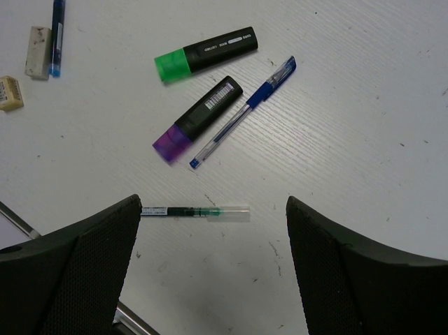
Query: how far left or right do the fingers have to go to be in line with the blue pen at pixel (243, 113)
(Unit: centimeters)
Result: 2.5 cm right.
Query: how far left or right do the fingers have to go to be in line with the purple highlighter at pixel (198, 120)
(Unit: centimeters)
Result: 2.0 cm left.
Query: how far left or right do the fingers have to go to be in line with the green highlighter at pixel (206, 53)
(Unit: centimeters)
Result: 1.3 cm left.
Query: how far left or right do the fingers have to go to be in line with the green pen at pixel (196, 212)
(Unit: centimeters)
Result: 2.2 cm left.
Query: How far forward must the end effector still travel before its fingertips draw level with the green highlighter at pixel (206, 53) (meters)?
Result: 0.182 m.
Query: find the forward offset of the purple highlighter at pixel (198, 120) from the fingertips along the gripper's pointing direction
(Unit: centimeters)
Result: 12.8 cm.
